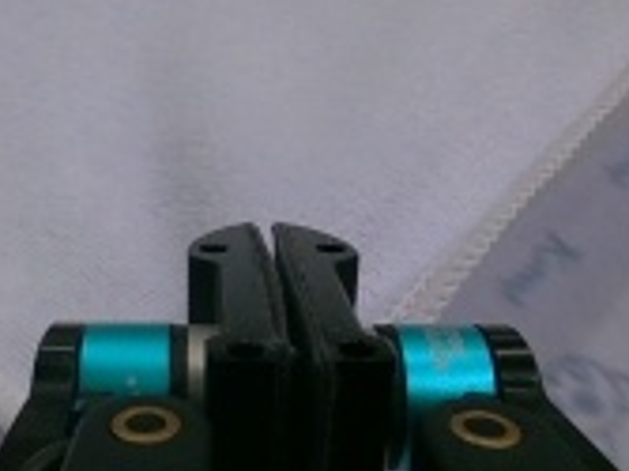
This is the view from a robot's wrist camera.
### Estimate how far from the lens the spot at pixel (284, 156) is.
Measured from the camera, the spot at pixel (284, 156) is 8.3 in away.

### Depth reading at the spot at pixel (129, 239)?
The distance between the camera and the spot at pixel (129, 239) comes out to 7.5 in.

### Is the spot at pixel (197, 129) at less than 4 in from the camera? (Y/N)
N

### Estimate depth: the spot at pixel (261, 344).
The estimated depth of the spot at pixel (261, 344) from the camera is 3.3 in.

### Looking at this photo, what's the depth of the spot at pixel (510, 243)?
The distance from the camera to the spot at pixel (510, 243) is 8.5 in.

